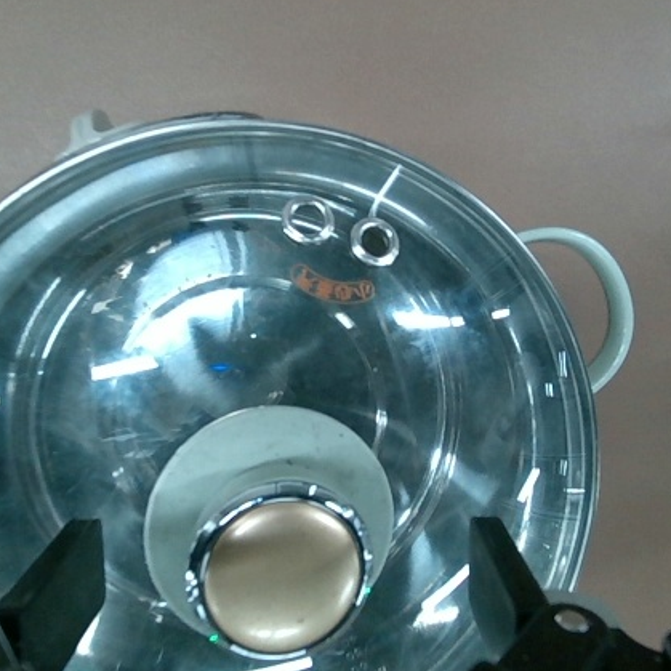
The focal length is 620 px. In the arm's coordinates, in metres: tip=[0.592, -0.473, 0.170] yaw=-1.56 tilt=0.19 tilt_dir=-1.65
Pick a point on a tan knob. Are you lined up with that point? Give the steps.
Tan knob: pixel (284, 570)
Spot straight below the gripper: (287, 531)
Error right in the picture ≈ -0.003 m
Error up in the picture ≈ -0.005 m
Picture right, in the arm's axes = (cos(yaw), sin(yaw)) = (cos(-1.56), sin(-1.56)) = (0.011, -1.000)
Picture up, in the arm's axes = (-sin(yaw), cos(yaw)) = (1.000, 0.011)
Move = error right × picture right + error up × picture up = -0.003 × (0.011, -1.000) + (-0.005) × (1.000, 0.011) = (-0.005, 0.003) m
New position = tip + move = (0.592, -0.473) + (-0.005, 0.003) = (0.587, -0.470) m
Distance to move = √((-0.005)² + 0.003²) = 0.006 m
Lined up (within 0.02 m)? 0.006 < 0.02, so yes
